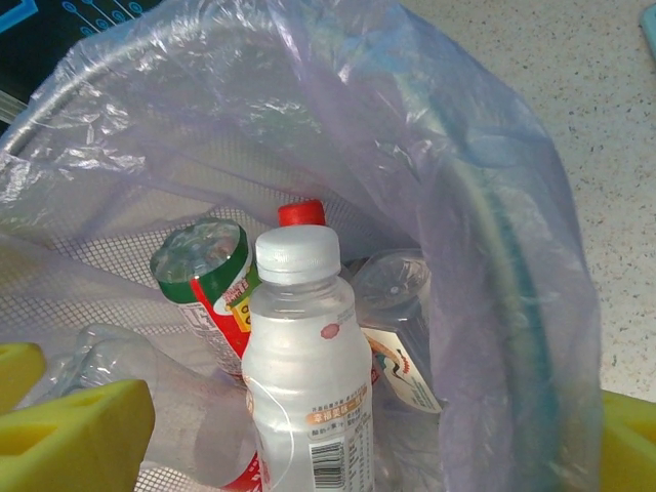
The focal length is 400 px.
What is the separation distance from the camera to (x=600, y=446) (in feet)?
0.219

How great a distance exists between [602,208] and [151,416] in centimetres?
34.8

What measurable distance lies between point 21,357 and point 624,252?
1.227 feet

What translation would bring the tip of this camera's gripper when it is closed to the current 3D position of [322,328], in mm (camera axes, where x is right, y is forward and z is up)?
(-5, 84, 0)

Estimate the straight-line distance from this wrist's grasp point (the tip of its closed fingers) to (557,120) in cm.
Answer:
35.7

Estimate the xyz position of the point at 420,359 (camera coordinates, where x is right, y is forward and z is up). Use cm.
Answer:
(4.9, 21.7, -5.9)

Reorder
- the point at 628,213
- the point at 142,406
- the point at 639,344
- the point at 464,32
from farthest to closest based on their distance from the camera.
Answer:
the point at 464,32 > the point at 628,213 > the point at 639,344 > the point at 142,406

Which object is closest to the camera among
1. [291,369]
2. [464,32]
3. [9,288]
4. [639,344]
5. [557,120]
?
[291,369]

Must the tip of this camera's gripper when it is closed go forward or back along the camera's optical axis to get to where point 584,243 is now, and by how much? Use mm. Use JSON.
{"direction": "forward", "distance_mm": 222}

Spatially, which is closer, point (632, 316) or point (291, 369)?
point (291, 369)

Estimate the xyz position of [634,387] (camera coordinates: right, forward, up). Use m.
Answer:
(0.213, 0.277, -0.096)

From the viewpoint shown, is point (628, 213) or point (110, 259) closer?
point (110, 259)

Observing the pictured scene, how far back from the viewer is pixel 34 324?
0.230 meters

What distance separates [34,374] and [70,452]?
118mm

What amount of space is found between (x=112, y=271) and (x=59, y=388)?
0.077 m

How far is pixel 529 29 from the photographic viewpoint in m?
0.383

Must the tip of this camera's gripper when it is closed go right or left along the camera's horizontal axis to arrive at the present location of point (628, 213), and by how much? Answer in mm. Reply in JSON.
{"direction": "right", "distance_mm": 230}

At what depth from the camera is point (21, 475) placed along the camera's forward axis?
5.6 cm

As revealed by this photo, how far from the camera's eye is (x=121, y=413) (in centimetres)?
8.0

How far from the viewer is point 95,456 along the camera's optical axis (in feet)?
0.237

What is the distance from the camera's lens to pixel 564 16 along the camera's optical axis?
372 millimetres

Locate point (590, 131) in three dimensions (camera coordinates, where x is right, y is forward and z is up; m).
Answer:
(0.220, 0.334, 0.100)

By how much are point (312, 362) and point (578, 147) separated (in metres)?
0.302

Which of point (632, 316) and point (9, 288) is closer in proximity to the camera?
point (9, 288)

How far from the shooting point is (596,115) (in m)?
0.336

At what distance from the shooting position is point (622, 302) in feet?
0.962
